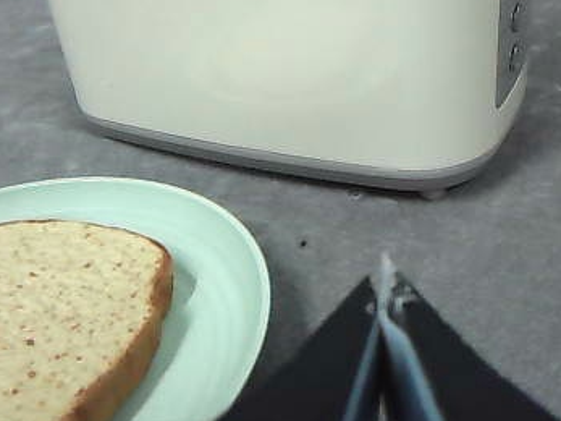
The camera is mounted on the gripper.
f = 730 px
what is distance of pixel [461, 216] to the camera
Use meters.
0.347 m
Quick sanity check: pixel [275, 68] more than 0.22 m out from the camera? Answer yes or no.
yes
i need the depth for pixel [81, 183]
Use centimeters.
36.3 cm
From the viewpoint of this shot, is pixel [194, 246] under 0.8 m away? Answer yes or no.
yes
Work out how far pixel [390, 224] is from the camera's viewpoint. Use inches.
13.7 in
